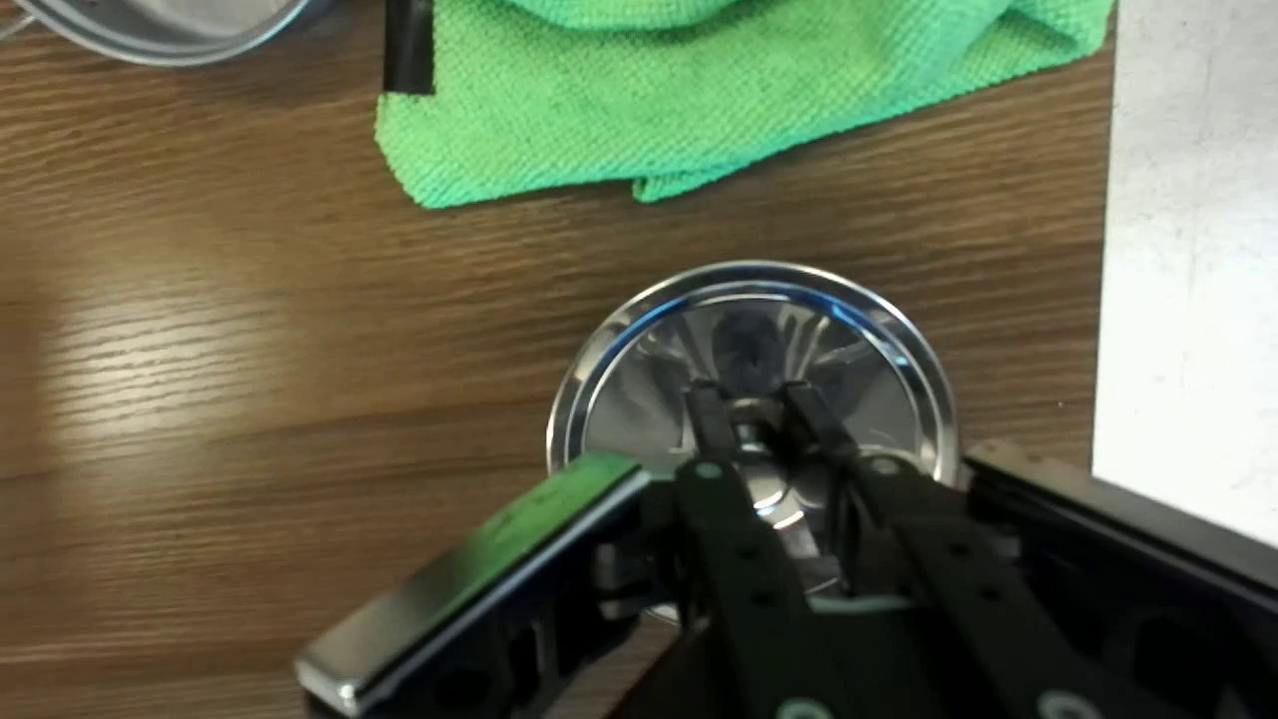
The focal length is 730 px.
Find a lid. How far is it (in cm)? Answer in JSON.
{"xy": [752, 326], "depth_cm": 18.1}
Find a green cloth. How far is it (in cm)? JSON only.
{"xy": [583, 98], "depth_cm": 18.4}
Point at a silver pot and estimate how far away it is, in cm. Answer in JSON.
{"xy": [166, 33], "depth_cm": 19.0}
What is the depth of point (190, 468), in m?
0.249
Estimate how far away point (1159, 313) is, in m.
0.942
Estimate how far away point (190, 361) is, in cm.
23.5
